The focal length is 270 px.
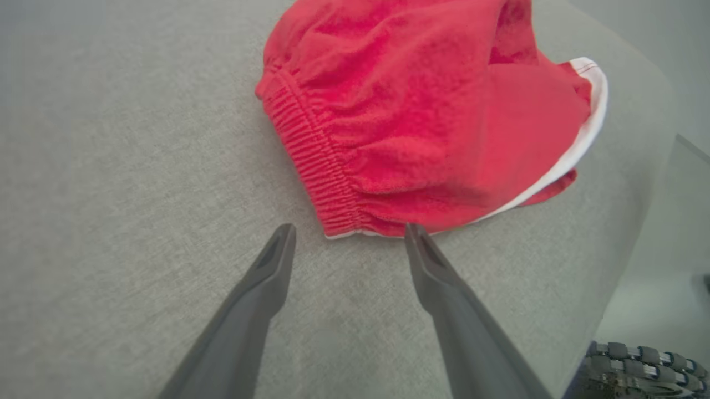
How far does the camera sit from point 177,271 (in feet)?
0.38

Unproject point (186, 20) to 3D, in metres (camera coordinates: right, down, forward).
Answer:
(-0.126, -0.142, 0.195)

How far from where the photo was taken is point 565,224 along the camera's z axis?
0.612ft

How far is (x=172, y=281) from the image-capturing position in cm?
11.3

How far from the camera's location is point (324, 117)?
115 mm

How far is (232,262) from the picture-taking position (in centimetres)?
12.1

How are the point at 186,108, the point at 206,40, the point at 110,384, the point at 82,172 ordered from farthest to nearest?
the point at 206,40 > the point at 186,108 > the point at 82,172 > the point at 110,384

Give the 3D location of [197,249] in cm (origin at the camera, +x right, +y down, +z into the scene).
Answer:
(-7.0, 1.7, 12.0)

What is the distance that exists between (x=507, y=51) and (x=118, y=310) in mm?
232

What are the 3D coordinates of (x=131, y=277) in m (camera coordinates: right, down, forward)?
(-0.093, 0.027, 0.110)

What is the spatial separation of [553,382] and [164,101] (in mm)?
266

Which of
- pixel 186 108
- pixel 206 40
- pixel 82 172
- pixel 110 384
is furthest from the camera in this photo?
pixel 206 40

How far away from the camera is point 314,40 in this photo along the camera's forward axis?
0.387ft

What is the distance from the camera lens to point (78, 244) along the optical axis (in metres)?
0.11

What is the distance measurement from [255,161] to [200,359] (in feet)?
0.36

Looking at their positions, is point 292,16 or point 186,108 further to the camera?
point 186,108

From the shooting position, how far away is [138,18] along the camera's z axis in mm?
190

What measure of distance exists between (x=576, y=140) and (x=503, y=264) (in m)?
0.09

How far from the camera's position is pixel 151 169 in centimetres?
13.2

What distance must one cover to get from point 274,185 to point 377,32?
3.37 inches

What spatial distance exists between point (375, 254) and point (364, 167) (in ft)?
0.16

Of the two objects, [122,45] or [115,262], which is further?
[122,45]
